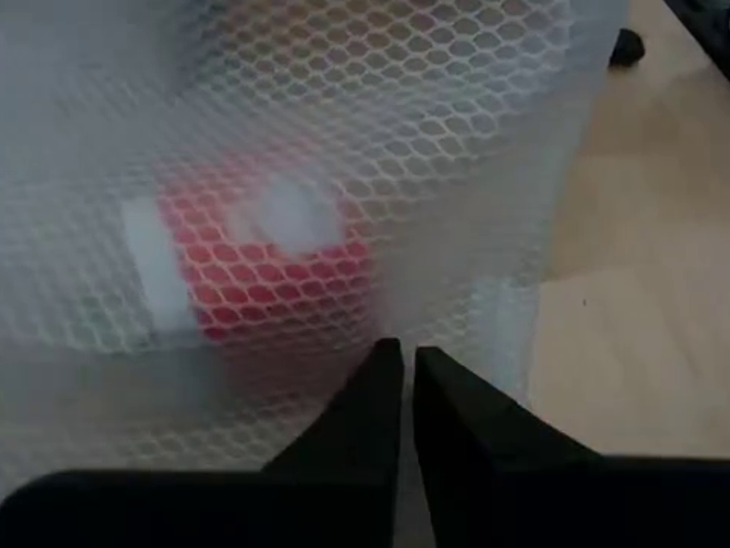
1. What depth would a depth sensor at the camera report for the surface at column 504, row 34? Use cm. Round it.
12
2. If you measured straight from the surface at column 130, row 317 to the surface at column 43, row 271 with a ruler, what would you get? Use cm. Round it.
2
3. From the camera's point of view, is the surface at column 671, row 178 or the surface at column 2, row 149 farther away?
surface at column 671, row 178
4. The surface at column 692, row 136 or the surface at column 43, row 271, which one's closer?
surface at column 43, row 271
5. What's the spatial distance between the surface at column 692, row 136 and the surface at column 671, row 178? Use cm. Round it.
2
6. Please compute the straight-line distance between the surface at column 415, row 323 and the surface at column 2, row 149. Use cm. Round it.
11
